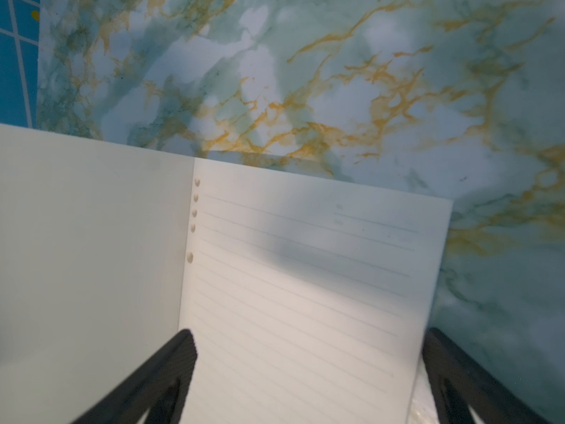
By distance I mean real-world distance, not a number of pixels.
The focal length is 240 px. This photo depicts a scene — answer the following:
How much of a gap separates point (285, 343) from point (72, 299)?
4.19 inches

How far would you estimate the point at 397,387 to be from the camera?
0.100m

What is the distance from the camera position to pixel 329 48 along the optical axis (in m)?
0.115

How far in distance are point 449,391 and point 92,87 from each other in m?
0.337

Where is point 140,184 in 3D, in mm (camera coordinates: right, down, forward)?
(-75, -14, 132)

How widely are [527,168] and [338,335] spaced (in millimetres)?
97

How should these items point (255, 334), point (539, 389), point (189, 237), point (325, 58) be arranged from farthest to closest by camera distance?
point (189, 237) > point (255, 334) > point (325, 58) > point (539, 389)

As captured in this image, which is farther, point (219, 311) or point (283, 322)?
point (219, 311)

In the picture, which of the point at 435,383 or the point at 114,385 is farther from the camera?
the point at 114,385

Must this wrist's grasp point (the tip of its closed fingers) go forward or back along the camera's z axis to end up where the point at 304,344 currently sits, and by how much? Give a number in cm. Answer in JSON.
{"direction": "forward", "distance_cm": 2.5}

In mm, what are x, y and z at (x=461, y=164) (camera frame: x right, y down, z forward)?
(70, -17, 88)

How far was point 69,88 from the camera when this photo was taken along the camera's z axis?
269 mm

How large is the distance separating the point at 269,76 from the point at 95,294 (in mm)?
139

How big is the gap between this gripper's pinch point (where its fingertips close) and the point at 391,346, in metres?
0.041

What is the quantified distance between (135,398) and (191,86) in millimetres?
164

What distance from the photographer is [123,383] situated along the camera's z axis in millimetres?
75

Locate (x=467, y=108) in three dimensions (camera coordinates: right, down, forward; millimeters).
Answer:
(72, -38, 87)

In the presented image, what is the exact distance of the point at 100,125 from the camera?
0.771 feet

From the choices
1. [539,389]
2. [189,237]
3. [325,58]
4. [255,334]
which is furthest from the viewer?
[189,237]

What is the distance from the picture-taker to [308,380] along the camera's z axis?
0.395ft

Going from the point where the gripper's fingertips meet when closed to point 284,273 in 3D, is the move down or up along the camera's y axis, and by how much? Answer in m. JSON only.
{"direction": "up", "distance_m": 0.019}

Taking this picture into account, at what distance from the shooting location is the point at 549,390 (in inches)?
3.02

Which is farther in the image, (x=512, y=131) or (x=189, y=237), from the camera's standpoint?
(x=189, y=237)

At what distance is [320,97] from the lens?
0.118m

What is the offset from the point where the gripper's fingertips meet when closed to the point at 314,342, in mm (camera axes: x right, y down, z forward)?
(9, 11, 23)

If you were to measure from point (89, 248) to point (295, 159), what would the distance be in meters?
0.107

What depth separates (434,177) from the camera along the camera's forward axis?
92 millimetres
